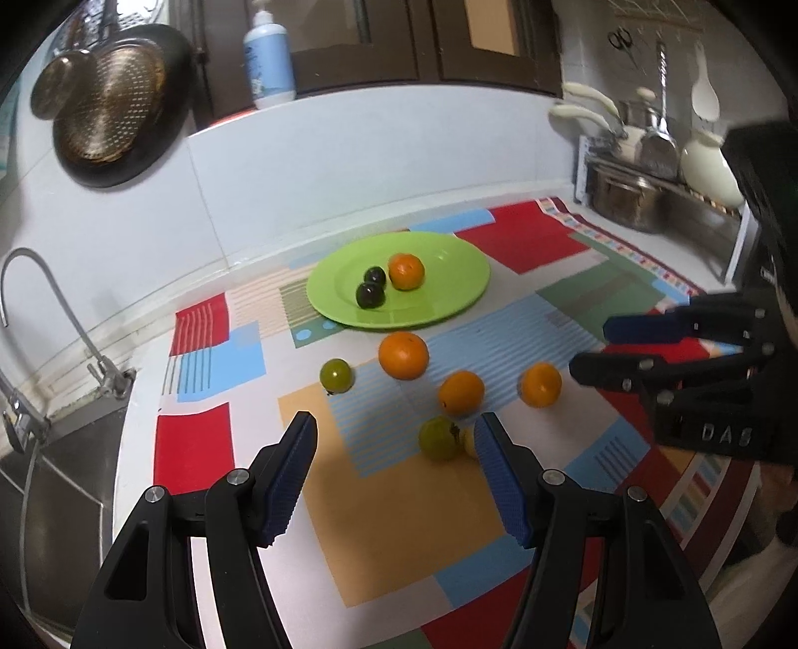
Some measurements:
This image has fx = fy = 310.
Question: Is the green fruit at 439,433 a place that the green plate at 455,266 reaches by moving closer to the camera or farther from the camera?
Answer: closer

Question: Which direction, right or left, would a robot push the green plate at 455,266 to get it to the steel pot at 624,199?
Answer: right

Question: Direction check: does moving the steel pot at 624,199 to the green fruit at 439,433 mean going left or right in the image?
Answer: left

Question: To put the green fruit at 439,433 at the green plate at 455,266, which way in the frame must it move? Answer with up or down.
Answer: up

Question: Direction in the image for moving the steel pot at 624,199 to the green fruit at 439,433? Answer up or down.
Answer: down

